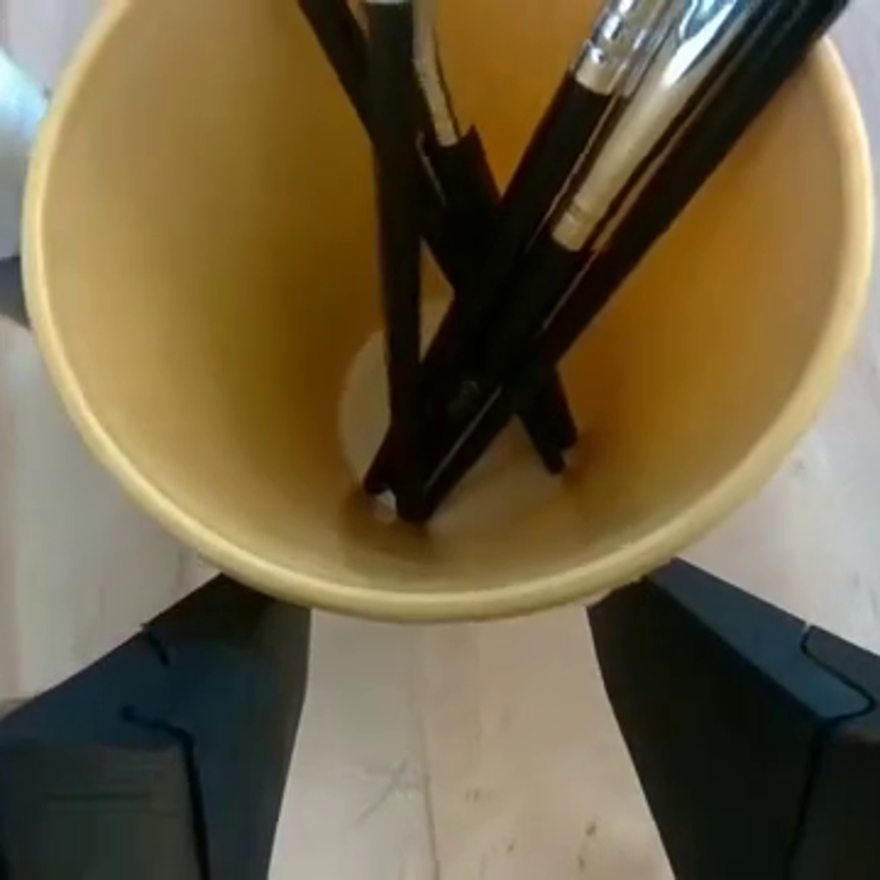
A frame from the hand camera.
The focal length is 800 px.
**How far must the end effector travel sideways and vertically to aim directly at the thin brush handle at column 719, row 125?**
right 21 millimeters / up 57 millimeters

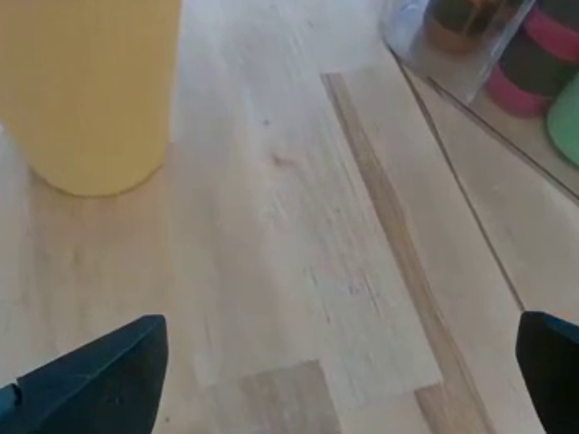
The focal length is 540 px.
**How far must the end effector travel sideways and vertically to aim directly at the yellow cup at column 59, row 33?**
left 71 millimeters / up 60 millimeters

